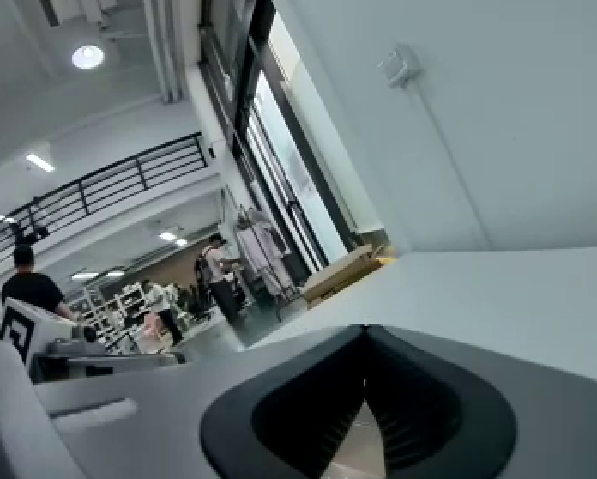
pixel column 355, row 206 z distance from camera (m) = 1.85
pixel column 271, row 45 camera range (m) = 1.88
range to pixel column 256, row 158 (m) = 3.57
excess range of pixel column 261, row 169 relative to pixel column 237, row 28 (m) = 1.11
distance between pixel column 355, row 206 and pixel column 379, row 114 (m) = 1.20
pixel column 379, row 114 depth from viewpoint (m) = 0.67
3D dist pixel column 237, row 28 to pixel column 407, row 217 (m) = 3.16
